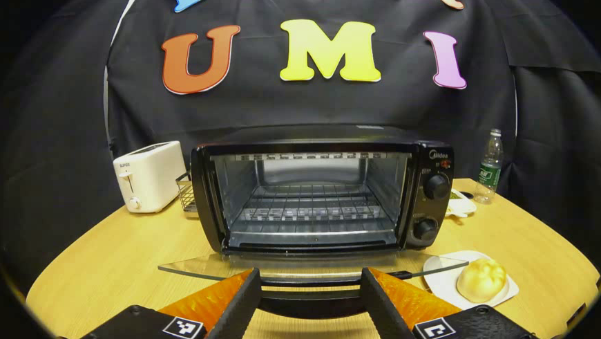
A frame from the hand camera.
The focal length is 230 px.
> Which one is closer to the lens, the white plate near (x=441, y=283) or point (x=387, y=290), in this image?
I'd say point (x=387, y=290).
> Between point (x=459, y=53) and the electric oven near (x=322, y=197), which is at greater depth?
Point (x=459, y=53), I'd say.
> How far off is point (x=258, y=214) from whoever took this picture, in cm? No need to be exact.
About 37cm from the camera.
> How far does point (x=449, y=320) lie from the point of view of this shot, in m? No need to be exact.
Point (x=449, y=320) sits about 0.05m away.
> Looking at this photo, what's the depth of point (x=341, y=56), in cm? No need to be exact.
Its depth is about 64cm.
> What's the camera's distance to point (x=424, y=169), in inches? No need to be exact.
Around 9in.
